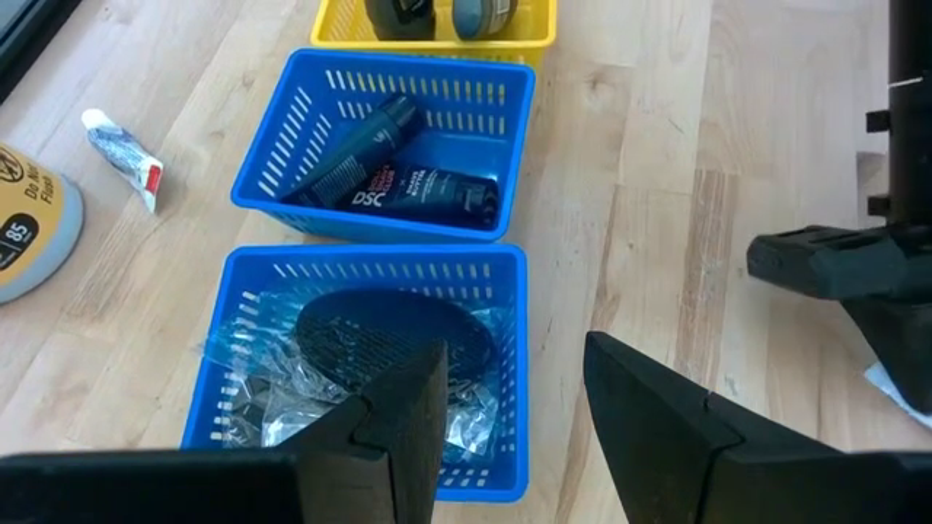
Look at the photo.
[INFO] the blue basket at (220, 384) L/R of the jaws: left
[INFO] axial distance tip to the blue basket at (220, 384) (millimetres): 92
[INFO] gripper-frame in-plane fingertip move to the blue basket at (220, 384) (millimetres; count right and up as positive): -128, -72
